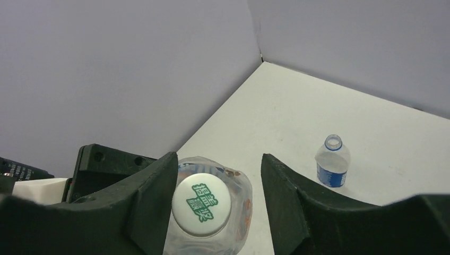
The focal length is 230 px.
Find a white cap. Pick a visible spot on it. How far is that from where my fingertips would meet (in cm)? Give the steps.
Where the fingertips would meet: at (218, 155), depth ≈ 14.9 cm
White cap: at (202, 197), depth ≈ 11.6 cm
Forward = object depth - fingertip depth = 11.6 - 14.9 = -3.3 cm
Right of the fingertips ≈ -0.8 cm
Down from the fingertips ≈ 1.7 cm
Total distance = √(forward² + right² + down²) = √((-3.3)² + (-0.8)² + 1.7²) = 3.8 cm
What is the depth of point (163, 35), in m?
0.635
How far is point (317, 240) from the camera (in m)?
0.061
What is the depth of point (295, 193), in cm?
8.1
